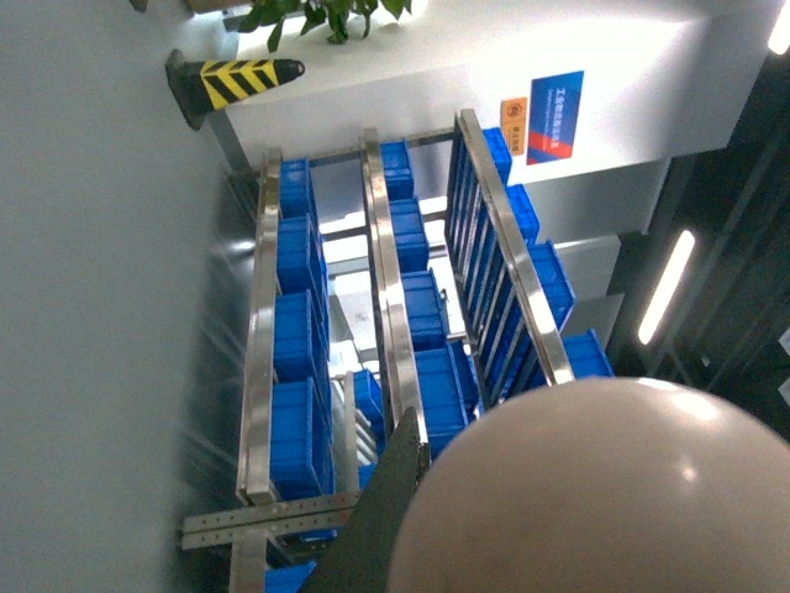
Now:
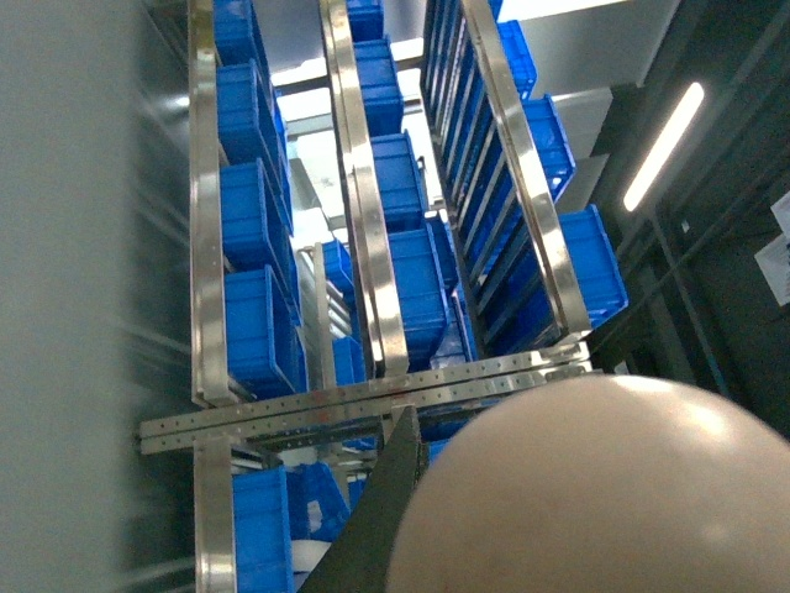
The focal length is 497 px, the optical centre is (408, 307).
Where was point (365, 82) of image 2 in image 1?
[398, 230]
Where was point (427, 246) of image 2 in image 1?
[448, 363]
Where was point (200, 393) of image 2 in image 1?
[243, 489]
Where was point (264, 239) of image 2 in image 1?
[308, 355]
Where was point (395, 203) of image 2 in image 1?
[421, 326]
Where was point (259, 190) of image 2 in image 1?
[307, 315]
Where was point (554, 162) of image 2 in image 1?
[557, 294]
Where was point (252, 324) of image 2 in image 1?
[293, 428]
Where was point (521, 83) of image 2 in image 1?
[527, 231]
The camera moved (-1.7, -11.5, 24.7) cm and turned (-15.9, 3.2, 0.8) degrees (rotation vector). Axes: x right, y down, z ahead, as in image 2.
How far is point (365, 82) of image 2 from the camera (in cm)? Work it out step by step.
In image 1: (398, 230)
Lens distortion: small
Without the rotation = (398, 230) rotated by (15.9, -3.2, -0.8) degrees = (366, 78)
Shift in y = 78 - 82 = -4 px, too small to triangulate
Depth by eye ≈ 194.9 cm
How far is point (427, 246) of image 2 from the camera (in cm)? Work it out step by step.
In image 1: (448, 363)
Lens distortion: small
Without the rotation = (448, 363) rotated by (15.9, -3.2, -0.8) degrees = (420, 224)
Shift in y = 224 - 246 = -22 px
Pixels from centre = 224 - 307 = -83 px
Depth = (focal length * move down - pixels from centre * move ahead) / shift = (497 * (-11.5) - (-83) * 24.7) / (-22) = (-5715.5 - (-2050.1)) / (-22) = -3665.4 / (-22) = 166.6 cm
